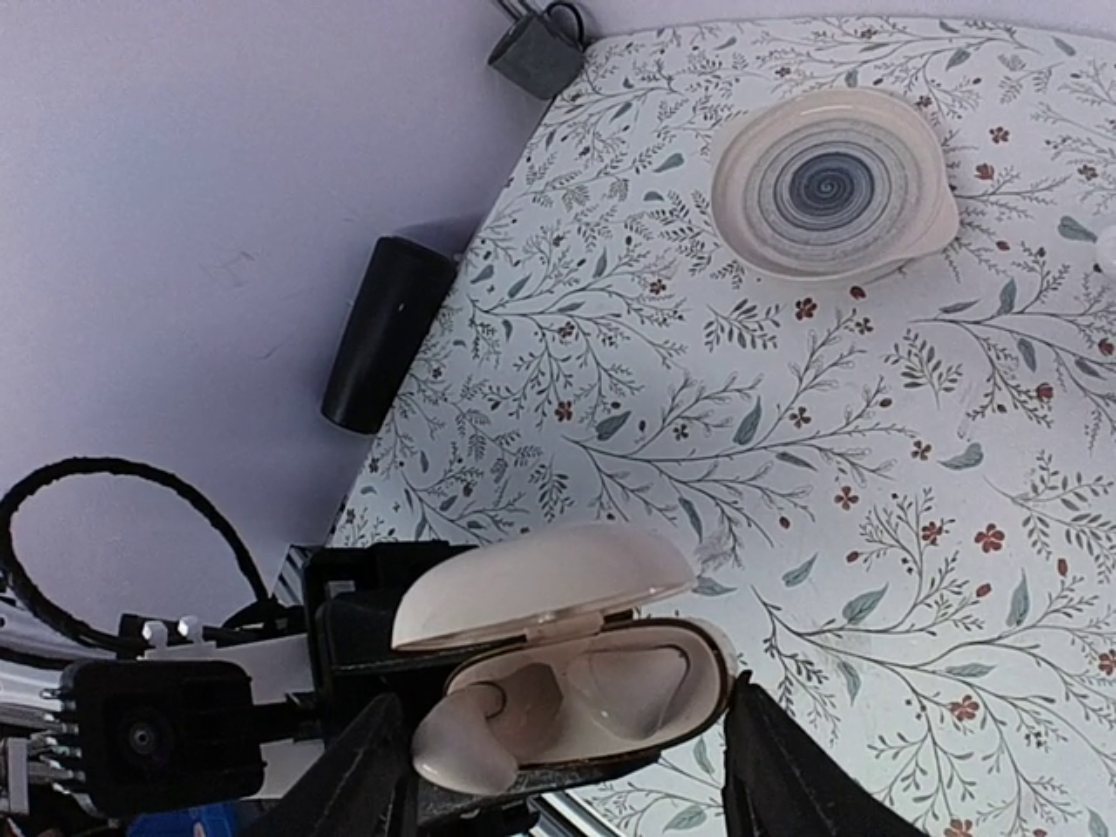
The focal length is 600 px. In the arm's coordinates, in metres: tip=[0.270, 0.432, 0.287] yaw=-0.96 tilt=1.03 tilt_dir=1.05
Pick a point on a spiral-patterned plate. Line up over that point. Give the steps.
Spiral-patterned plate: pixel (830, 190)
Spot straight below the gripper: (568, 720)
Offset right in the picture ≈ 0.064 m
Offset up in the picture ≈ 0.319 m
Picture right, in the arm's axes = (cos(yaw), sin(yaw)) = (cos(-0.96), sin(-0.96)) = (0.574, -0.819)
Picture up, in the arm's axes = (-sin(yaw), cos(yaw)) = (0.819, 0.574)
Move = offset right * picture right + offset up * picture up = 0.064 * (0.574, -0.819) + 0.319 * (0.819, 0.574) = (0.298, 0.131) m
Goal = tip + move = (0.270, 0.432) + (0.298, 0.131) = (0.568, 0.563) m
Length of the move = sqrt(0.298^2 + 0.131^2) = 0.326 m
Lined up to begin with (within 0.02 m)? 0.326 >= 0.02, so no
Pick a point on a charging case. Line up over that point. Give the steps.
Charging case: pixel (555, 593)
Spot straight below the gripper: (568, 720)
Offset right in the picture ≈ 0.010 m, after correcting for the viewing angle (in raw pixels, the point is left of the landing spot)
Offset up in the picture ≈ 0.020 m
Picture right, in the arm's axes = (cos(yaw), sin(yaw)) = (cos(-0.96), sin(-0.96)) = (0.574, -0.819)
Picture up, in the arm's axes = (-sin(yaw), cos(yaw)) = (0.819, 0.574)
Move = offset right * picture right + offset up * picture up = 0.010 * (0.574, -0.819) + 0.020 * (0.819, 0.574) = (0.022, 0.003) m
Goal = tip + move = (0.270, 0.432) + (0.022, 0.003) = (0.292, 0.435) m
Length of the move = sqrt(0.022^2 + 0.003^2) = 0.022 m
Lined up to begin with (within 0.02 m)? 0.022 >= 0.02, so no
